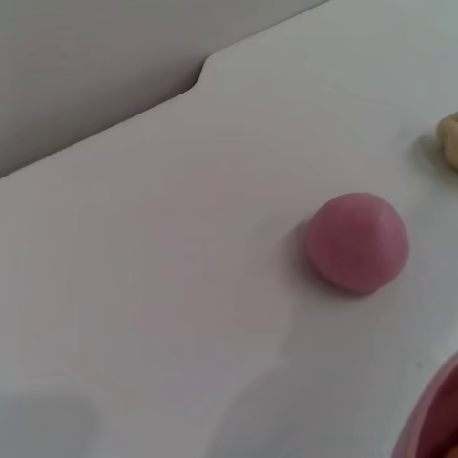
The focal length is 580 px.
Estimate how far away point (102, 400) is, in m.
0.293
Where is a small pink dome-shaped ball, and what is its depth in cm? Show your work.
Location: (357, 247)
Edges: (322, 207), (393, 278)
Span in pixels = √((393 - 322)² + (278 - 207)²) = 100 px
Actual span ≈ 6.1 cm
Depth = focal length · actual span / span in pixels = 580 · 6.1 / 100 = 35.4 cm
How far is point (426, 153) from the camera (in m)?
0.473
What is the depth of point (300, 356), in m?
0.332
